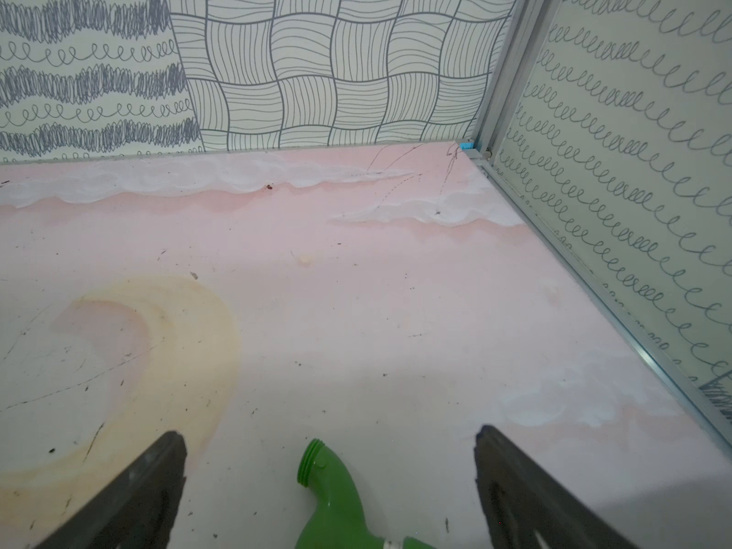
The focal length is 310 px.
how do i move the hand so it points straight at the green tap fitting at (x=334, y=529), left/right and up/down -> Right by 0.3 cm, down by 5.9 cm.
What's the remaining forward stroke to the green tap fitting at (x=334, y=529)? -> 0.6 cm.
